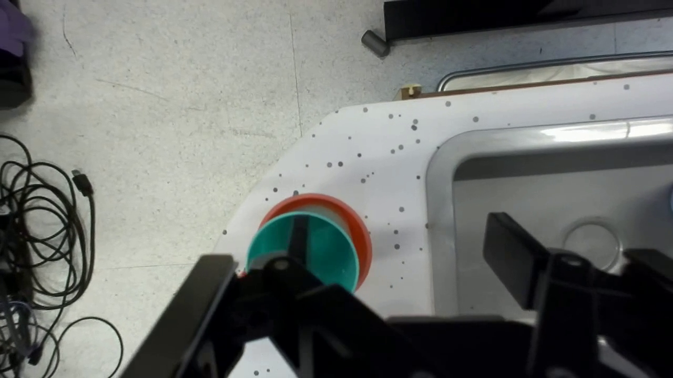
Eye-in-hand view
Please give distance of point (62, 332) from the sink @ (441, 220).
98.8 cm

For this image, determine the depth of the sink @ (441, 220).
22.9 cm

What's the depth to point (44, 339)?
87.9 cm

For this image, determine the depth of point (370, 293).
24.0 cm

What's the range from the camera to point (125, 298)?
85.1 cm

